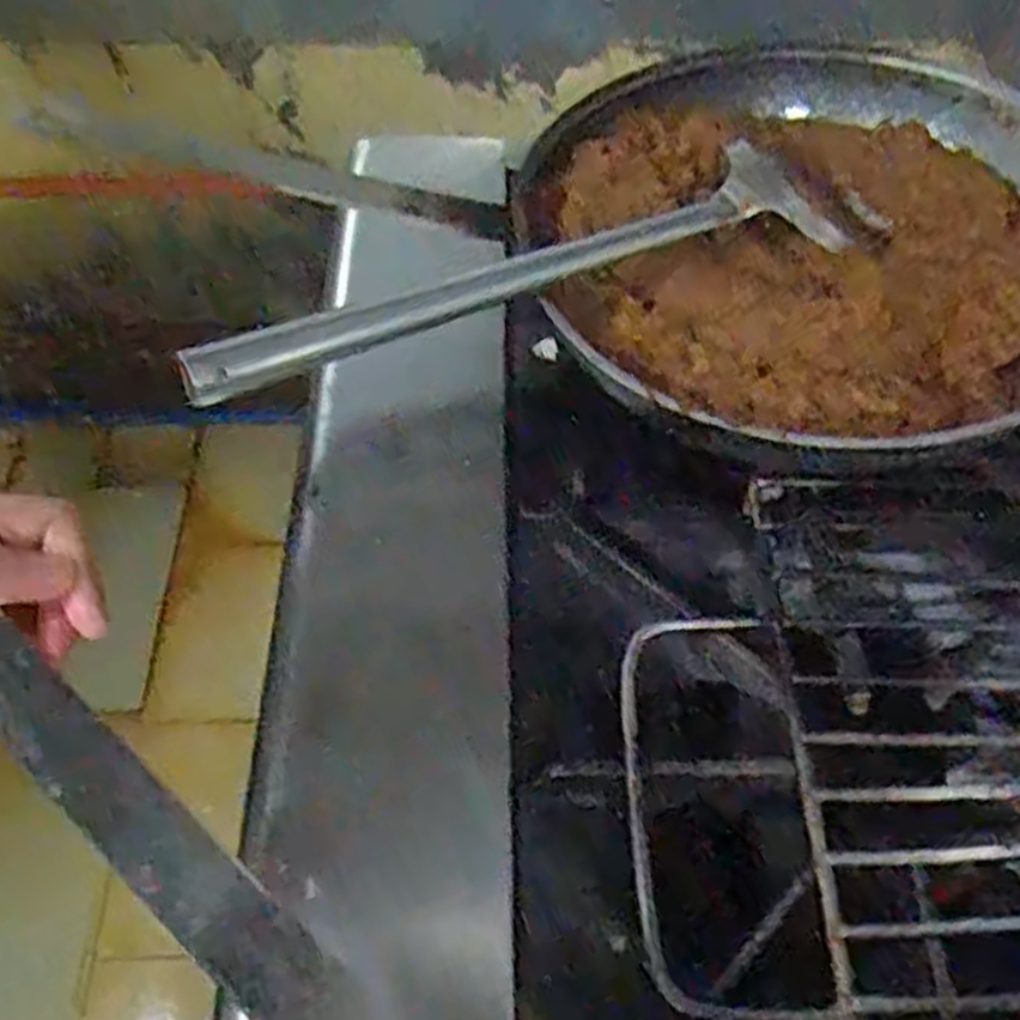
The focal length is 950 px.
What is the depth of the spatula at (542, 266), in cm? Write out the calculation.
Edges: (180, 352), (807, 198)
Real span ~ 30.6 cm
Apparent span = sqrt((807 - 180)**2 + (352 - 198)**2) = 646 px
Depth = focal length * real span / apparent span = 950 * 30.6 / 646 = 45.0 cm
